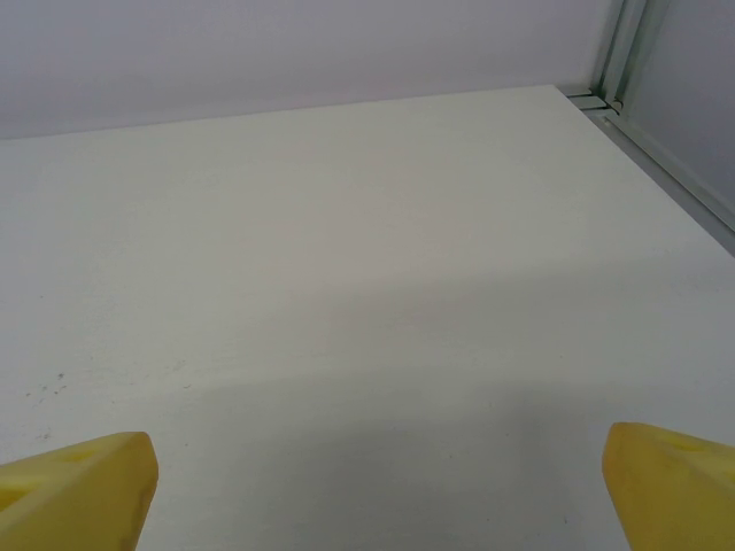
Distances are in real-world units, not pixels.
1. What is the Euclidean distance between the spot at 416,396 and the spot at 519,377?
Approx. 45 mm.
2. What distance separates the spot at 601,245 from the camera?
Approx. 247 mm.
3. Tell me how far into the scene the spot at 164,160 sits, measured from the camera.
Approx. 338 mm.
